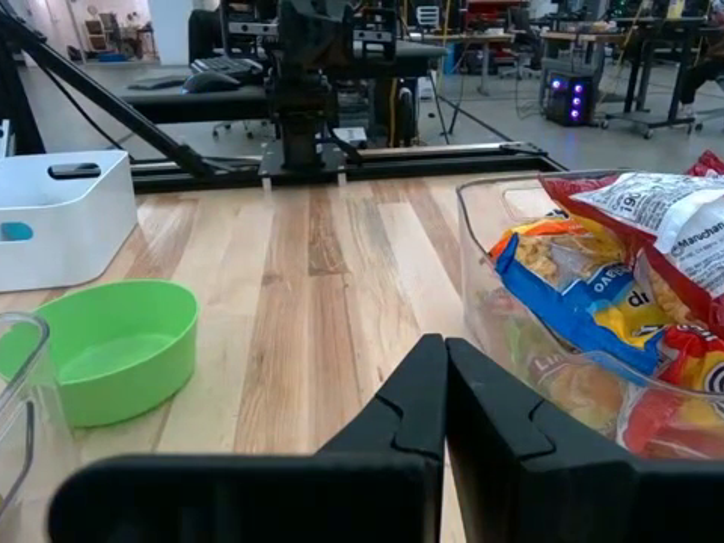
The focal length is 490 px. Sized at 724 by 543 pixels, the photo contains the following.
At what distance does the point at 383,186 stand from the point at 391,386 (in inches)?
25.14

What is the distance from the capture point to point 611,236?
253 millimetres

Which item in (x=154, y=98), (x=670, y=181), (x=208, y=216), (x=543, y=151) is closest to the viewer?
(x=670, y=181)

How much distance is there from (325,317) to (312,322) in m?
0.011

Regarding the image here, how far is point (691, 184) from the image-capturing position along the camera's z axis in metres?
0.227

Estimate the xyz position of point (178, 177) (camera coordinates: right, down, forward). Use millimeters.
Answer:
(-264, -137, 731)

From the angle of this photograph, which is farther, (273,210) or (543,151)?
(543,151)

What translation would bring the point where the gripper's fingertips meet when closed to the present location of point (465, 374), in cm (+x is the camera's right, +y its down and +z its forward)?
(-0.1, -0.1, -2.5)

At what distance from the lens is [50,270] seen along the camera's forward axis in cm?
46.0

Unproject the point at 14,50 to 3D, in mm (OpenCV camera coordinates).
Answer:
(-439, -280, 653)

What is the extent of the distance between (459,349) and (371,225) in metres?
0.488

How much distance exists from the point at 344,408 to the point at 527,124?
16.645 ft

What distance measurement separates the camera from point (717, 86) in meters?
5.224

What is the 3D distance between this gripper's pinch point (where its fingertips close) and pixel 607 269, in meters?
0.177

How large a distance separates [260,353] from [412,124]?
153.0 cm

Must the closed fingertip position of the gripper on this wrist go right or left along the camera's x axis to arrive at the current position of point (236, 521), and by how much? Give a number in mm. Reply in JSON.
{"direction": "left", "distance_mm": 28}

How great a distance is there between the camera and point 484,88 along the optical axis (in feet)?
17.658

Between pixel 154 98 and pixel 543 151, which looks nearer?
pixel 543 151

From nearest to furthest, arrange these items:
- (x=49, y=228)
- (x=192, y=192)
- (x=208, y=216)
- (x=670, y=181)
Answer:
(x=670, y=181) → (x=49, y=228) → (x=208, y=216) → (x=192, y=192)

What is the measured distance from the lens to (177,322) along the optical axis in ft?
1.271

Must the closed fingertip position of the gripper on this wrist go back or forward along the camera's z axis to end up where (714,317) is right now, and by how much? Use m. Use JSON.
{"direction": "forward", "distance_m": 0.083}

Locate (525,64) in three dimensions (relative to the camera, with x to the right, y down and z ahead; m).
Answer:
(1.801, -2.280, 5.253)

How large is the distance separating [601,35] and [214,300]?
531.1 centimetres

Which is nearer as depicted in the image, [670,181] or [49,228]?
[670,181]

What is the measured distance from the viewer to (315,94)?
26.46 inches

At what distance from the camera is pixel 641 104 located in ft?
15.916

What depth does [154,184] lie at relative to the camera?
724 millimetres
